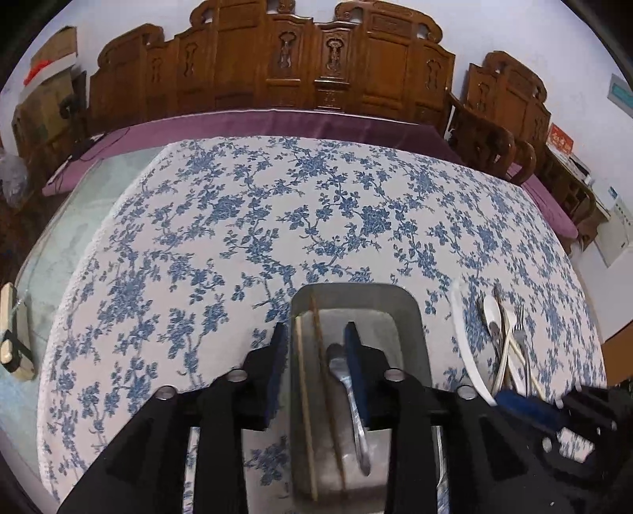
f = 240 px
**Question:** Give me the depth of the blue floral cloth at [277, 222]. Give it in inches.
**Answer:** about 13.4 in

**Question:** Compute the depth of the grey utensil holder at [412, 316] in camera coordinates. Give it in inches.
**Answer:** about 8.9 in

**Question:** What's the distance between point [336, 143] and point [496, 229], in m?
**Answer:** about 0.397 m

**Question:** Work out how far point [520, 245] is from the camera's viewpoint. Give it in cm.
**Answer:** about 37.7 cm

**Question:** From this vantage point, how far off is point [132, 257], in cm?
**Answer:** about 28.1 cm

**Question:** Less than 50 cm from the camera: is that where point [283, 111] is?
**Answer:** no

